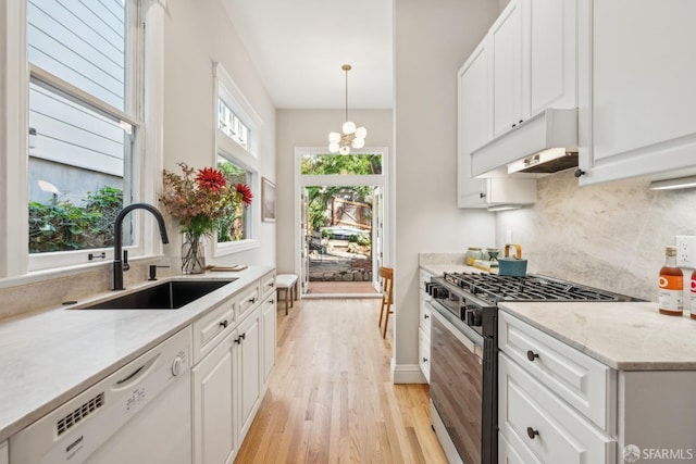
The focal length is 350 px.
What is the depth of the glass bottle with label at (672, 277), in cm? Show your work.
Edge pixels: (670, 246), (670, 315)
Real span ≈ 23.5 cm
Span in pixels = 315 - 246 = 69 px
Depth = focal length * real span / span in pixels = 350 * 23.5 / 69 = 119.2 cm
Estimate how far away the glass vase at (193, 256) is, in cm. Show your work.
Edge pixels: (193, 235), (193, 274)
Real span ≈ 24.4 cm
Span in pixels = 274 - 235 = 39 px
Depth = focal length * real span / span in pixels = 350 * 24.4 / 39 = 219.0 cm
